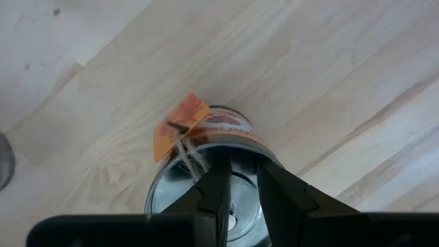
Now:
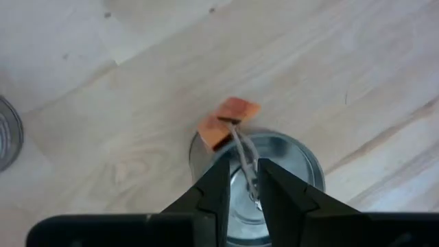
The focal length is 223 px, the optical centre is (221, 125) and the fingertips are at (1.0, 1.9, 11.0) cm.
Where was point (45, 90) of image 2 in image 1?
[19, 105]
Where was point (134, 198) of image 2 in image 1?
[132, 198]
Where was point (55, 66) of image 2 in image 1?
[21, 78]
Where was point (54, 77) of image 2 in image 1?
[24, 90]
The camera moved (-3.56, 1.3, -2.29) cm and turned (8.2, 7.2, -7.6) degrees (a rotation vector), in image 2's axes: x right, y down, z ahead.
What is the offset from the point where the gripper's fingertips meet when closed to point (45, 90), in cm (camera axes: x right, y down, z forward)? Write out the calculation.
In image 1: (19, 105)
Lens distortion: small
With the camera's turn undone = (19, 105) rotated by (-8.2, -7.2, 7.6) degrees = (-33, 105)
Disparity in x = -33 - 45 = -78 px
Pixels from centre = -33 - 221 = -254 px
Depth = (focal length × move right - pixels from centre × move ahead) / disparity = (223 × (-3.56) - (-254) × (-2.29)) / (-78) = (-793.88 - 581.66) / (-78) = -1375.54 / (-78) = 17.6 cm
Right of the camera ≈ -14.1 cm
Down from the camera ≈ -2.9 cm
From the fingertips = (right, down, depth) - fingertips = (-14.1, -2.9, 17.6) - (1.0, 1.9, 11.0) = (-15.1, -4.8, 6.6) cm
Between the fingers? no
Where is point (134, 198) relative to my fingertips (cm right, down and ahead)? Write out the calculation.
In image 1: (132, 198)
Lens distortion: small
With the camera's turn undone = (132, 198) rotated by (-8.2, -7.2, 7.6) degrees = (79, 225)
Disparity in x = 79 - 134 = -55 px
Pixels from centre = 79 - 221 = -142 px
Depth = (focal length × move right - pixels from centre × move ahead) / disparity = (223 × (-3.56) - (-142) × (-2.29)) / (-55) = (-793.88 - 325.18) / (-55) = -1119.06 / (-55) = 20.3 cm
Right of the camera = (x - centre x) × depth / focal length = (134 - 221) × 20.3 / 223 = -7.9 cm
Down from the camera = (y - centre y) × depth / focal length = (198 - 125) × 20.3 / 223 = 6.6 cm
From the fingertips = (right, down, depth) - fingertips = (-7.9, 6.6, 20.3) - (1.0, 1.9, 11.0) = (-8.9, 4.7, 9.3) cm
Between the fingers? no
